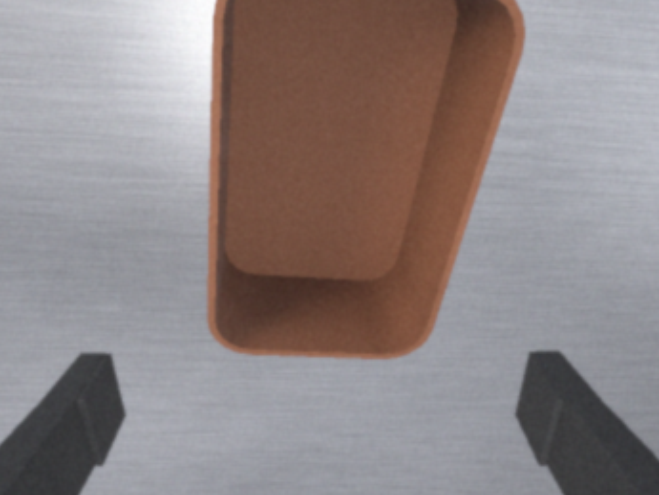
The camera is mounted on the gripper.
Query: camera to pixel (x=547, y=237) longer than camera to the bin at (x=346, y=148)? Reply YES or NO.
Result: YES.
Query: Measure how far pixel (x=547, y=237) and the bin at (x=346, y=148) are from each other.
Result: They're about 16.0 centimetres apart.
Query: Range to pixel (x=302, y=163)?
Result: Roughly 29.3 centimetres.
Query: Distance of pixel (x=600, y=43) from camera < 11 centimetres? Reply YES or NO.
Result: NO.
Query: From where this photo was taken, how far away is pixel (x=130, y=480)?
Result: Approximately 44.6 centimetres.
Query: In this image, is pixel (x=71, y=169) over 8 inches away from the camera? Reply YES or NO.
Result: YES.
